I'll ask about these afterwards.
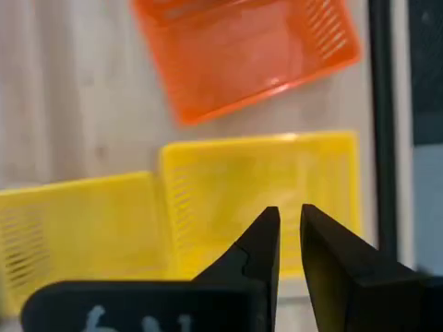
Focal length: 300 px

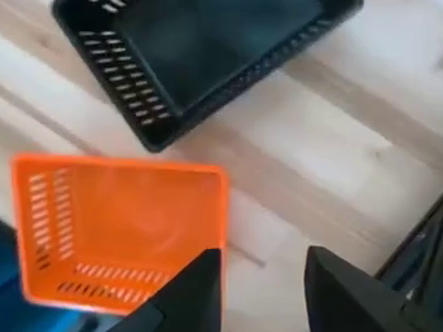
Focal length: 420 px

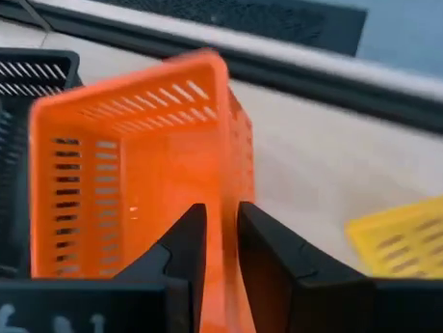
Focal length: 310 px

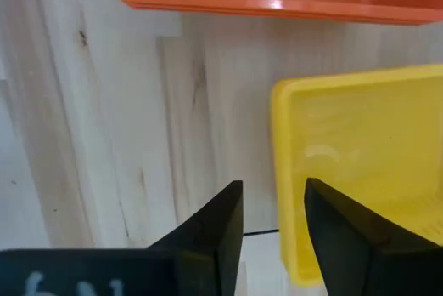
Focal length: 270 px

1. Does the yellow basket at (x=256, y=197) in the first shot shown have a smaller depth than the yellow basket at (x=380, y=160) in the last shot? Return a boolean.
false
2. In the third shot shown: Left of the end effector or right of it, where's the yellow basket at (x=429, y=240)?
right
